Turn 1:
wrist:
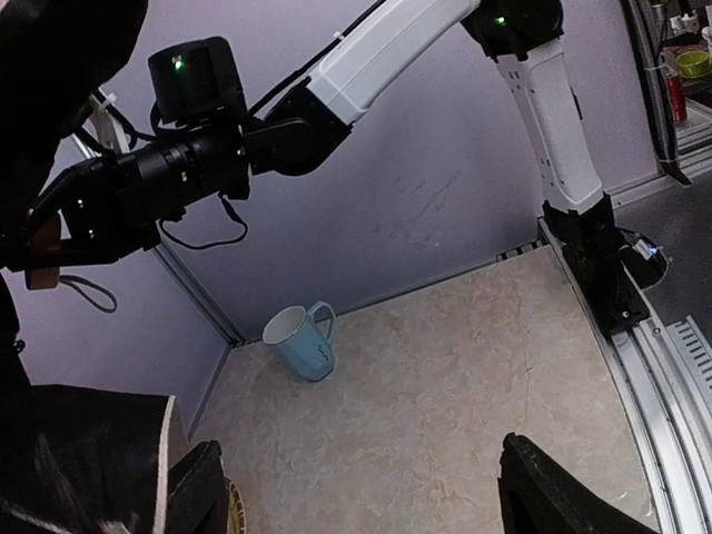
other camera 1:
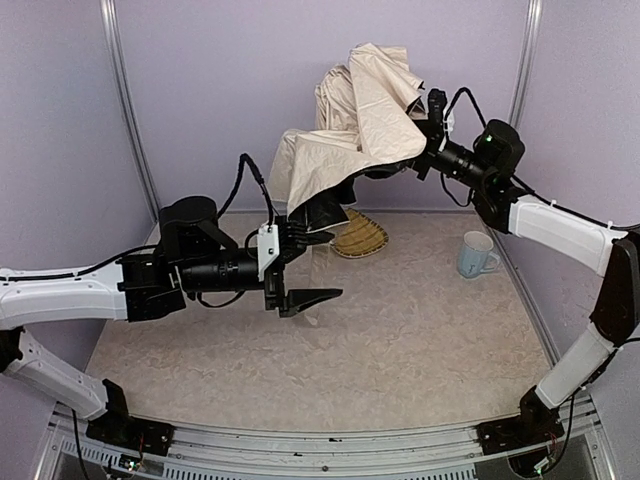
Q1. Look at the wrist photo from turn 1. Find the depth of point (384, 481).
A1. Approximately 422 mm

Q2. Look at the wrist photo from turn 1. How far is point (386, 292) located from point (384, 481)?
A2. Approximately 438 mm

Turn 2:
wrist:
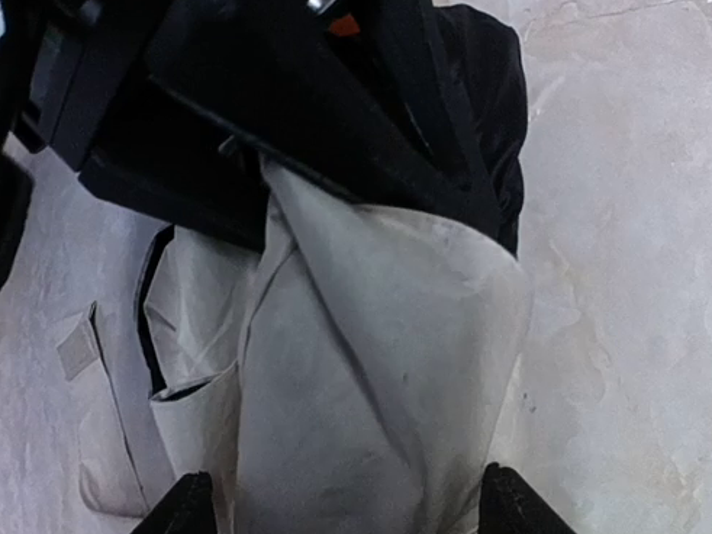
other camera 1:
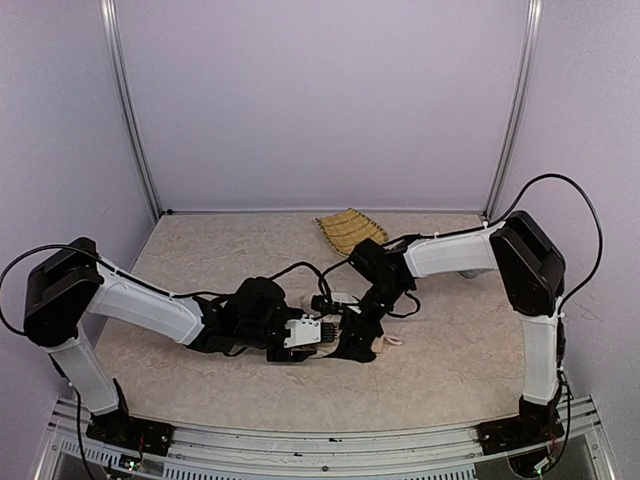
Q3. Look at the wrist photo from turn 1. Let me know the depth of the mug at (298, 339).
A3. Approximately 575 mm

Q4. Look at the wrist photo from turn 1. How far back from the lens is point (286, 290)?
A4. Approximately 841 mm

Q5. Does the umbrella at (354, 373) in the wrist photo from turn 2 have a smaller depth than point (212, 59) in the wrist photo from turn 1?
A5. Yes

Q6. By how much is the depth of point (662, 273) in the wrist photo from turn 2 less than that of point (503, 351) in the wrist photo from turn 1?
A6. 376 mm

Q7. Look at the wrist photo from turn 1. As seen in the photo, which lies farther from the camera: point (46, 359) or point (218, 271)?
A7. Point (218, 271)

